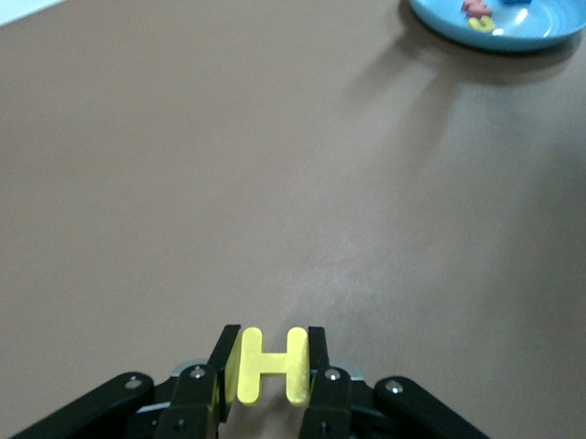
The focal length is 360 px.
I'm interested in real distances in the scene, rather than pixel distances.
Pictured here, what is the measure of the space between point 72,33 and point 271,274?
354mm

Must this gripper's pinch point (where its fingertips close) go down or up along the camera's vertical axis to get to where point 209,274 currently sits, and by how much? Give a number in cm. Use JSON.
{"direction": "up", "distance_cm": 3.0}

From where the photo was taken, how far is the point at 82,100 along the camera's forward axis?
314 millimetres

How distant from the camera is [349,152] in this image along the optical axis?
0.928 feet

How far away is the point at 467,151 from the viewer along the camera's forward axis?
0.935 ft

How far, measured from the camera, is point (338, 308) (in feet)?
0.69

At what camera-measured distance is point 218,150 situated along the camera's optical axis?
28.2cm

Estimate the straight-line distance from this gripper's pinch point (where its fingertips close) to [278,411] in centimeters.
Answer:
3.9

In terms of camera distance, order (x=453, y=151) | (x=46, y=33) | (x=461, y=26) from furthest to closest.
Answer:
(x=46, y=33)
(x=461, y=26)
(x=453, y=151)

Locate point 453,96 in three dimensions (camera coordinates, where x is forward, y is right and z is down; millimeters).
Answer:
(323, 145, -116)

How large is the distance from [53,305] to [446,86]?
358 millimetres

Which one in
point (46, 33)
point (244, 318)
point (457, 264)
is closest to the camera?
point (244, 318)

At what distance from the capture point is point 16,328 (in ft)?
0.67

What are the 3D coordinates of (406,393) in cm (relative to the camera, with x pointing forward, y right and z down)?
(10.6, 3.3, 5.1)

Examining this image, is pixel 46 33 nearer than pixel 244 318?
No

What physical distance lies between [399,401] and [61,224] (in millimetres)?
243

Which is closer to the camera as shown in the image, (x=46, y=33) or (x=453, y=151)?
(x=453, y=151)

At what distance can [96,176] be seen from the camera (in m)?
0.27

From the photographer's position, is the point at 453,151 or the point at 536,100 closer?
the point at 453,151

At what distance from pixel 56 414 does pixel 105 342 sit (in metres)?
0.12

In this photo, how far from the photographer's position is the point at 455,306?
214mm

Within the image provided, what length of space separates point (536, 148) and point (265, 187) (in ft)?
0.73

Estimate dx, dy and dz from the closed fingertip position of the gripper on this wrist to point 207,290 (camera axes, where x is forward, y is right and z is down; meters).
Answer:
(0.053, -0.044, -0.021)

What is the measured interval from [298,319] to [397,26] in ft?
1.14

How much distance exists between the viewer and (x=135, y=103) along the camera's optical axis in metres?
0.31

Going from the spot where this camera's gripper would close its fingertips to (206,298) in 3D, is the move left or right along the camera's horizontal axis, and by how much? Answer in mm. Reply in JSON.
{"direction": "left", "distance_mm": 44}

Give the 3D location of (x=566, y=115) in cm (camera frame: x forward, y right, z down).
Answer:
(31.0, 23.8, -9.5)
